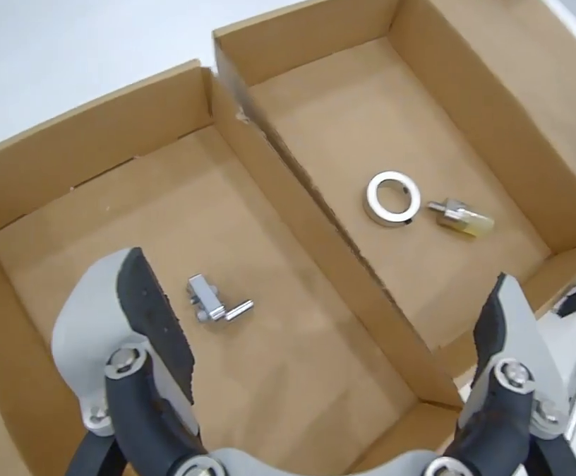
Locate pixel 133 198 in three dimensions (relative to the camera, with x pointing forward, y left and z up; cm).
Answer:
(29.5, 12.9, 3.3)

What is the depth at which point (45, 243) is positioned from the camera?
277 mm

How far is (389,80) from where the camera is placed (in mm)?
365

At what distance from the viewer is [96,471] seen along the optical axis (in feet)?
0.247

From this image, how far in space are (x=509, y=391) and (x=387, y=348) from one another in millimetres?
194

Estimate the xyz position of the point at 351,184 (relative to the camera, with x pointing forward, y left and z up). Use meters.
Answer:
(0.319, -0.060, 0.050)

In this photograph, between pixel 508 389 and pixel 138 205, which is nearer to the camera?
pixel 508 389

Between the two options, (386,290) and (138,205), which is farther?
(138,205)

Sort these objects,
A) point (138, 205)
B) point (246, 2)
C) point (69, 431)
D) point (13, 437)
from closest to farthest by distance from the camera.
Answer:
point (13, 437), point (69, 431), point (138, 205), point (246, 2)

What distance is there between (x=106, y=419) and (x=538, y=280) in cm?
33.4

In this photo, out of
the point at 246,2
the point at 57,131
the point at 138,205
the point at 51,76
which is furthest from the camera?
the point at 246,2

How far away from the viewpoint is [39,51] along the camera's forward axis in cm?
35.3

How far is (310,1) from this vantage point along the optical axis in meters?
0.303

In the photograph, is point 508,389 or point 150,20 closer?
point 508,389

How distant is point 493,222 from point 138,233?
31.1cm

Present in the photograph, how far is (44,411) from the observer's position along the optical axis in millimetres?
205

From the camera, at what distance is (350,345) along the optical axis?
0.877 ft

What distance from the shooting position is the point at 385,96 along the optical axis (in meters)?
0.358

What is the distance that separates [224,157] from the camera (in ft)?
1.030

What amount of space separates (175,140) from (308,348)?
215 mm

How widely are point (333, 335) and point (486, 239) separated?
18.1cm

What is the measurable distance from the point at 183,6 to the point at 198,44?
6.3 cm

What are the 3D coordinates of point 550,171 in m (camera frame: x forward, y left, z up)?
(0.292, -0.245, 0.063)
